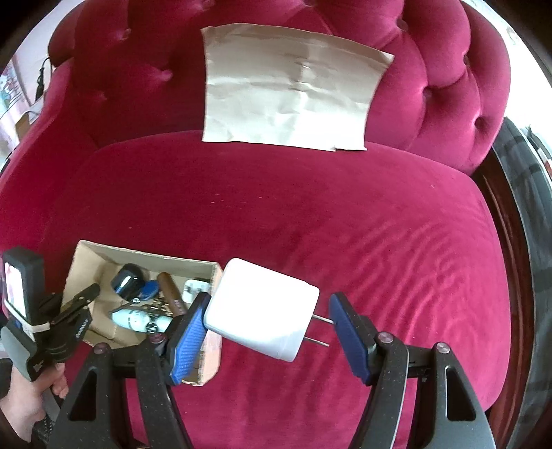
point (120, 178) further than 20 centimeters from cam Yes.
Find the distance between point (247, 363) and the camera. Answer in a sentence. It's roughly 21.6 centimeters from the lens.
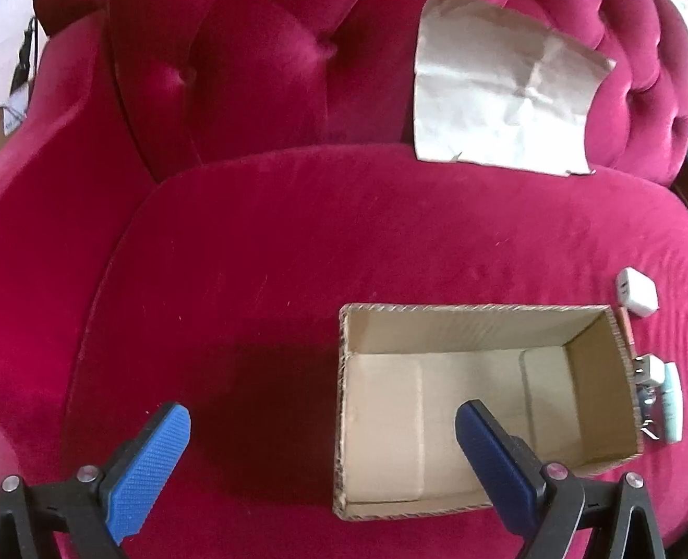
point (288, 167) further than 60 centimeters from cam No.
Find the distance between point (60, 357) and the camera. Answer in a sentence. It's roughly 21.7 centimeters from the lens.
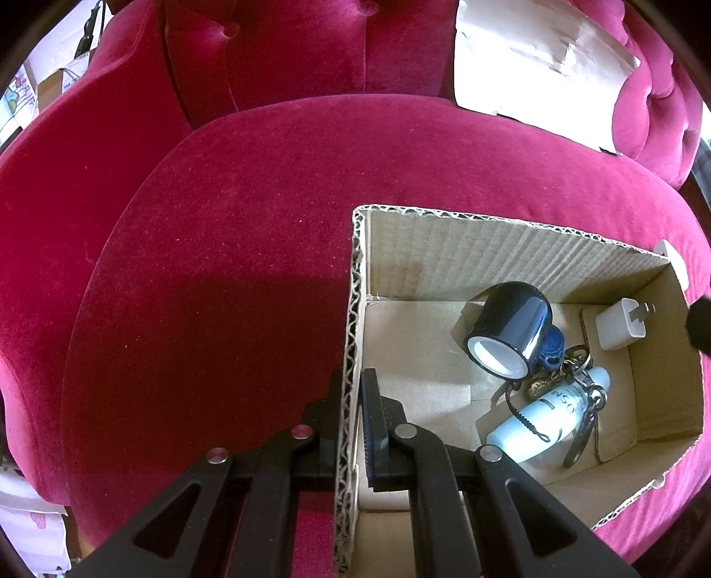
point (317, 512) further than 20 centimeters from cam No.
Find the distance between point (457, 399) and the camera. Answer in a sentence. It's roughly 12.3 centimeters from the lens.
